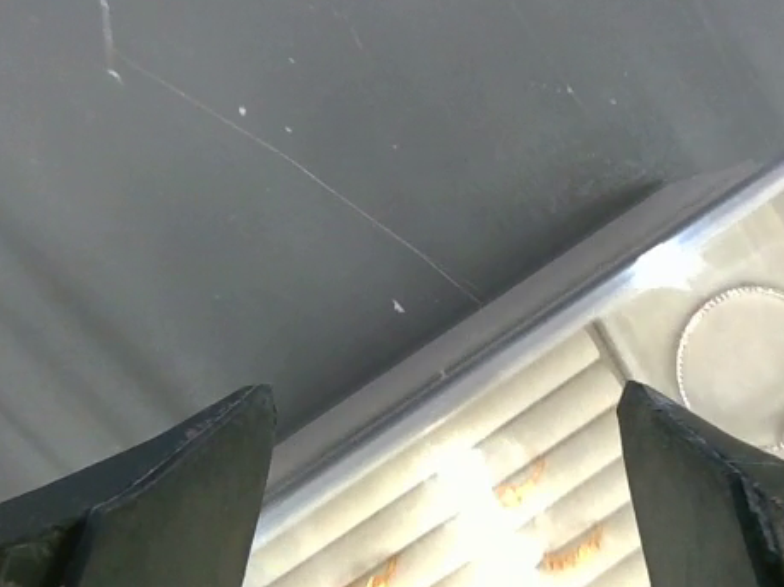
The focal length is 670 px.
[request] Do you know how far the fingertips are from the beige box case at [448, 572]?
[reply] Around 0.091m.
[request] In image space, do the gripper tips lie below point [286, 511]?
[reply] No.
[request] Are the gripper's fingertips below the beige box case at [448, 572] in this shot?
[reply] No.
